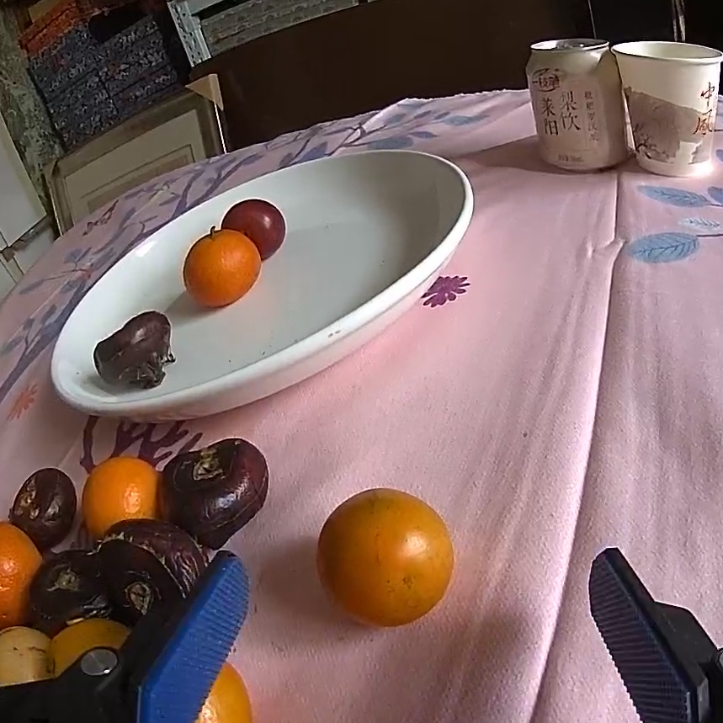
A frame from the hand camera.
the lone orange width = 0.036 metres
